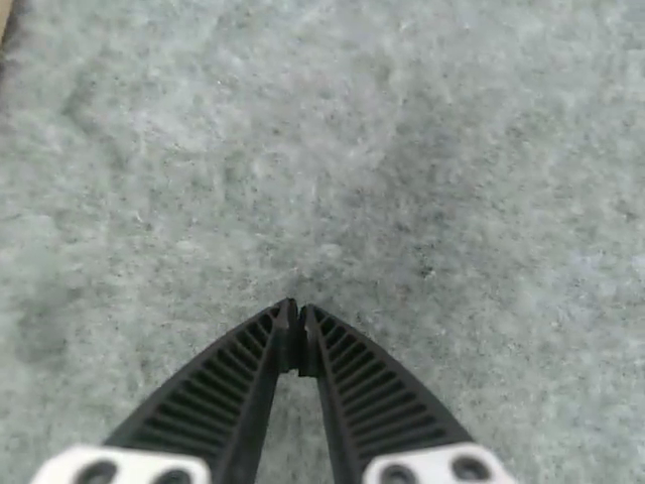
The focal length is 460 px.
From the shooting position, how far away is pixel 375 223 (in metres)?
0.164

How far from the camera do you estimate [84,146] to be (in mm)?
152

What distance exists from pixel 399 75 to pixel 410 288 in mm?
82

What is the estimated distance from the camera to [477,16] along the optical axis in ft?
0.617

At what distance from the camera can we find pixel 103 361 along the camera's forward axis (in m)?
0.139

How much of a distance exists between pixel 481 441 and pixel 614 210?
0.340 ft

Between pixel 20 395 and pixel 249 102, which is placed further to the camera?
pixel 249 102

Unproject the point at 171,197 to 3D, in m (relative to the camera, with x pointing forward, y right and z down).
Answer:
(0.154, -0.049, -0.013)

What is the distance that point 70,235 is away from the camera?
0.146m

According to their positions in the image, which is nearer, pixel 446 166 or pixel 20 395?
pixel 20 395

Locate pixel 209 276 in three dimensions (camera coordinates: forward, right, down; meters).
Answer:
(0.150, -0.036, 0.013)

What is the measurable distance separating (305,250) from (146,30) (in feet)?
0.318

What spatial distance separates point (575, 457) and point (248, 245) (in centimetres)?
13.3

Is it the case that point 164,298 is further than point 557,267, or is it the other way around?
point 557,267

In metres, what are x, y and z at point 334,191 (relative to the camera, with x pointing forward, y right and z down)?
(0.163, 0.006, -0.016)

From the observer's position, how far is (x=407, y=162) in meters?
0.171

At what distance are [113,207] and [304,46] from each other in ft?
0.298

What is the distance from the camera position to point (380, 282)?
16.0 centimetres

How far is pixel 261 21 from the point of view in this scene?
0.567 feet

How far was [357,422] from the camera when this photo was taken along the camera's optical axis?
86 millimetres

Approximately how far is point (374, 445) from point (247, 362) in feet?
0.118
